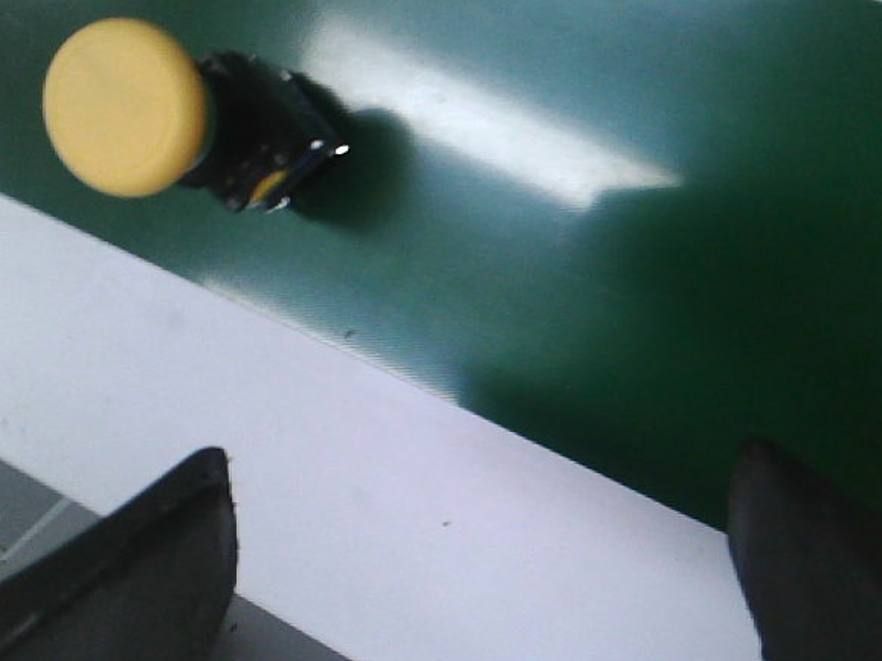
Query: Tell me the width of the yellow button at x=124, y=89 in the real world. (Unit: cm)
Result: Approx. 3.3 cm.
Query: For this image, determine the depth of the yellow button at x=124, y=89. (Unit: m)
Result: Approx. 0.149 m.
